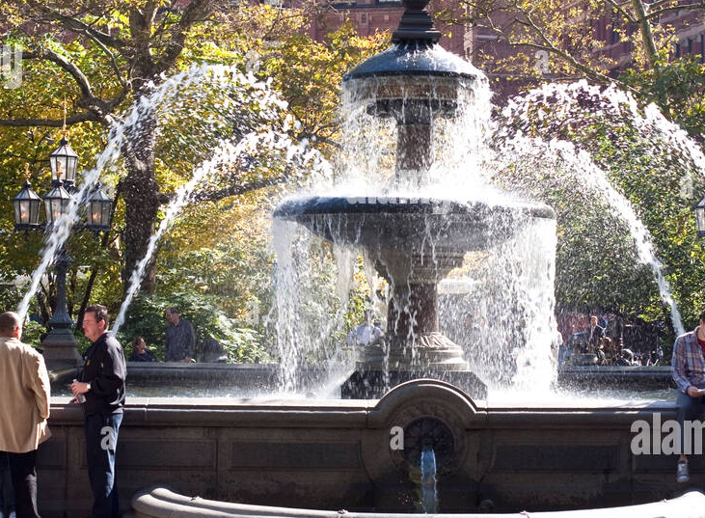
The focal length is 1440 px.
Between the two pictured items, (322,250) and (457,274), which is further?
(457,274)

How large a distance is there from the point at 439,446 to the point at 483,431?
0.36 metres

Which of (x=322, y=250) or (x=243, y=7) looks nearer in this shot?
(x=322, y=250)

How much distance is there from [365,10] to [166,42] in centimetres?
3915

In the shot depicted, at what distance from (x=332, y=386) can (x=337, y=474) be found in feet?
15.7

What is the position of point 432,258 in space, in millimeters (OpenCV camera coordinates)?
(717, -9, 12915)

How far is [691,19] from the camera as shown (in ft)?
208

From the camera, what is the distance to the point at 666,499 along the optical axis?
35.6ft

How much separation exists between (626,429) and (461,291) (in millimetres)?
12244

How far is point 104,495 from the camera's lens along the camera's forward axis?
10.7 m

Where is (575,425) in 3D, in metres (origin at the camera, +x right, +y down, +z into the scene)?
(1.68, 1.26, 10.84)

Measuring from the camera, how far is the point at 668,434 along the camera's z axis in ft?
35.9

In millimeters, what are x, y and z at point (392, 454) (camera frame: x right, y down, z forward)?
(296, 1460, 10797)

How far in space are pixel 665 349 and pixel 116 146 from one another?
1132cm

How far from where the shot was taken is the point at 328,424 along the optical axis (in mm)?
10863

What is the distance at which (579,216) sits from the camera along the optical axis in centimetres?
2912

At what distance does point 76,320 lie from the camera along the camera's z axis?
33.8 metres

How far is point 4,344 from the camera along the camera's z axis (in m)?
10.6

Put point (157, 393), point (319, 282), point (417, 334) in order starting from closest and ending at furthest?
point (417, 334)
point (157, 393)
point (319, 282)

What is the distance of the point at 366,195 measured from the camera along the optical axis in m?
12.6

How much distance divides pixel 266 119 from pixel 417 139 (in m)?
16.8

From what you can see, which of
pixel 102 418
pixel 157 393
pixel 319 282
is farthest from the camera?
pixel 319 282
